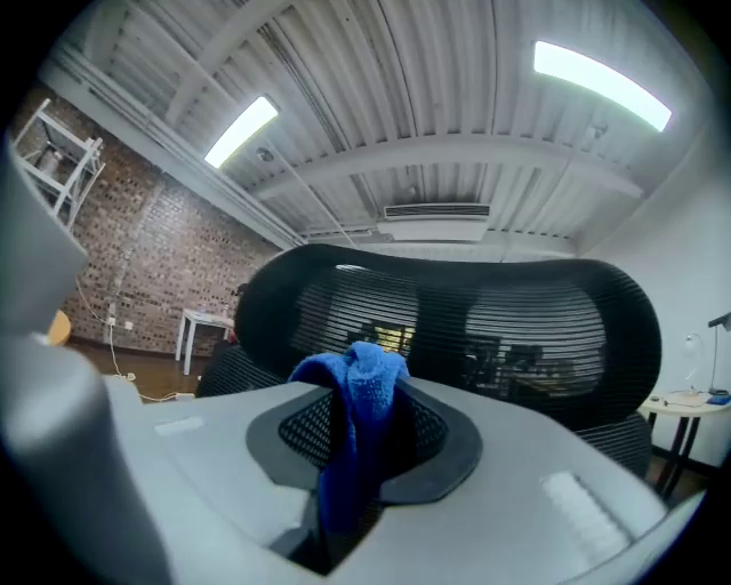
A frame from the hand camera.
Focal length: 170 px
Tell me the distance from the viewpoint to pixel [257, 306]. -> 146 millimetres.
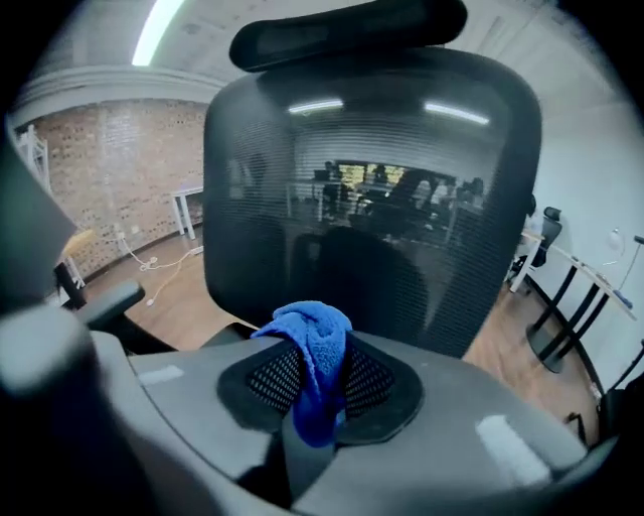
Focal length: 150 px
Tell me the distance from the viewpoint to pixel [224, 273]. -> 265 millimetres.
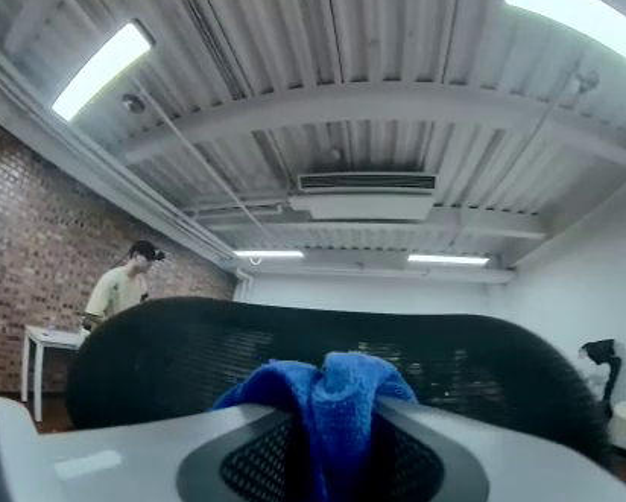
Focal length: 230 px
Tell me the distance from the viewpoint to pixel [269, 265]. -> 4705 millimetres.
